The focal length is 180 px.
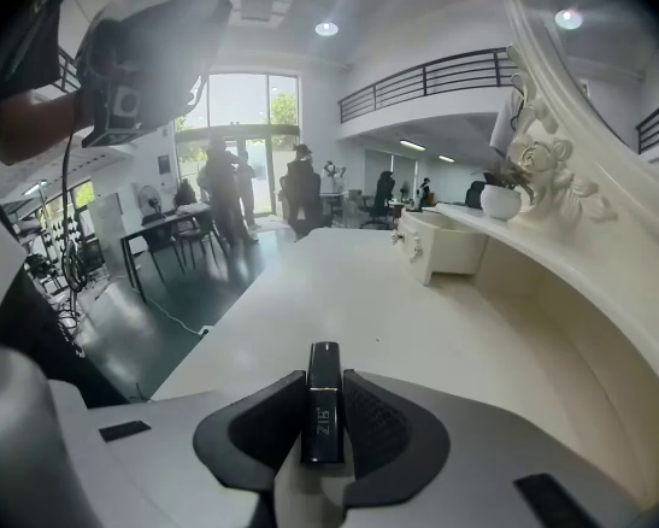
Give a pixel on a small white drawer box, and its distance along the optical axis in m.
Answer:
(443, 242), 0.199 m

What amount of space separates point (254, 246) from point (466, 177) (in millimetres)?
5303

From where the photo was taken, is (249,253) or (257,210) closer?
(249,253)

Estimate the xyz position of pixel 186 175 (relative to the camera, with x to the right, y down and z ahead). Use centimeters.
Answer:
(-348.3, -222.7, 356.6)

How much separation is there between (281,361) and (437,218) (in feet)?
1.107

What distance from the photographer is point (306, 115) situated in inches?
164.50

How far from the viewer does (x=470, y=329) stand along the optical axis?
5.54 inches

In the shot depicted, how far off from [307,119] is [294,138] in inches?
24.08

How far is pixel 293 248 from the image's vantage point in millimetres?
377

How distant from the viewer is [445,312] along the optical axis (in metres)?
0.167

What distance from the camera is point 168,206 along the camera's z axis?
124.39 inches

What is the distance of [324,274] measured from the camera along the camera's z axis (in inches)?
10.21

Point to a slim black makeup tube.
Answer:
(323, 424)

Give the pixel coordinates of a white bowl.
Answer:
(501, 200)

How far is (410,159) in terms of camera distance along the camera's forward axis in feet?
15.925

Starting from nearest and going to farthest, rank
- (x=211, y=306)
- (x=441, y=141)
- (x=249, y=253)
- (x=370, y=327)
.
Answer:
(x=370, y=327) → (x=211, y=306) → (x=249, y=253) → (x=441, y=141)

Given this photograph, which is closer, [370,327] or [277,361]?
[277,361]

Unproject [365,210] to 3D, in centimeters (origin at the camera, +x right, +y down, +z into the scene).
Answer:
(74.0, -111.2, 364.7)

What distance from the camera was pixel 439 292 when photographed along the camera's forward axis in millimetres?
203

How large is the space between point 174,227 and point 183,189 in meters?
1.686
